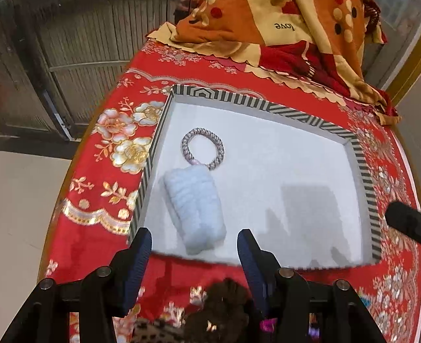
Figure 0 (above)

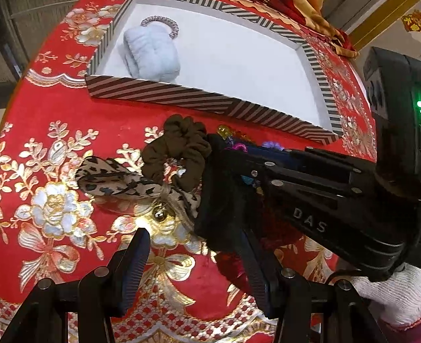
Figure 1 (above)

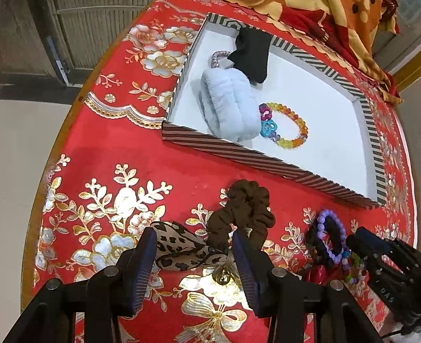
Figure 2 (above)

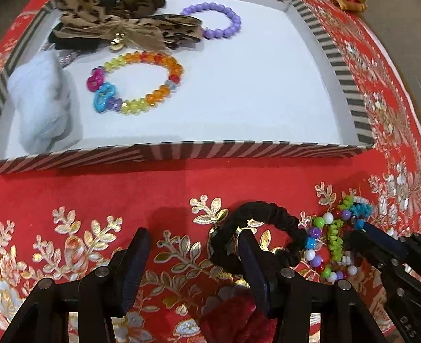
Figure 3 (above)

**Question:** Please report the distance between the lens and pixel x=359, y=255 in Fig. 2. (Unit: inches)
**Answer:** 7.0

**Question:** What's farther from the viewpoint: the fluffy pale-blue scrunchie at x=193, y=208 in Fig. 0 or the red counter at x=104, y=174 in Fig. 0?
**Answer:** red counter

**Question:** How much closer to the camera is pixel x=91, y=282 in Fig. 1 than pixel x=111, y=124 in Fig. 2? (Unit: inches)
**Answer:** 4.8

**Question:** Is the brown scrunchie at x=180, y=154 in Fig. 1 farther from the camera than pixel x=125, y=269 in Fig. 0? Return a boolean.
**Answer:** True

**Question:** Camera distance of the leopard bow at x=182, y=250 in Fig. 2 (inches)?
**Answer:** 5.6

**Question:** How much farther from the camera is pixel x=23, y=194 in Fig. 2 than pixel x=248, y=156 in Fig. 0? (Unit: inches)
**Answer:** 20.0

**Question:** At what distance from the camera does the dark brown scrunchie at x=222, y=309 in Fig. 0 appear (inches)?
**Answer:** 6.3

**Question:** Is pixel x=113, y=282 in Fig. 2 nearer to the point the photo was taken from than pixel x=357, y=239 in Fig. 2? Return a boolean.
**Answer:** True

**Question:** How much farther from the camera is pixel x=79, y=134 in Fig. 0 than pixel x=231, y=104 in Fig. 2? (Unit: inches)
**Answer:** 36.6

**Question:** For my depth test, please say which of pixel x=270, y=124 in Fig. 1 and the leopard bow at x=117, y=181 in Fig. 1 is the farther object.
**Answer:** pixel x=270, y=124 in Fig. 1

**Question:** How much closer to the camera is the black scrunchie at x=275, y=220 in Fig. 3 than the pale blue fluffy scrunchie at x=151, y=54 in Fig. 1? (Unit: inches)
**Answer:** 1.5

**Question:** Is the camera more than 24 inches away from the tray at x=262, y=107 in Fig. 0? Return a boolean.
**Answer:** False

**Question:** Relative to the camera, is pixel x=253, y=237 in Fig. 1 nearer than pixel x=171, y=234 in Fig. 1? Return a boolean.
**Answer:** True

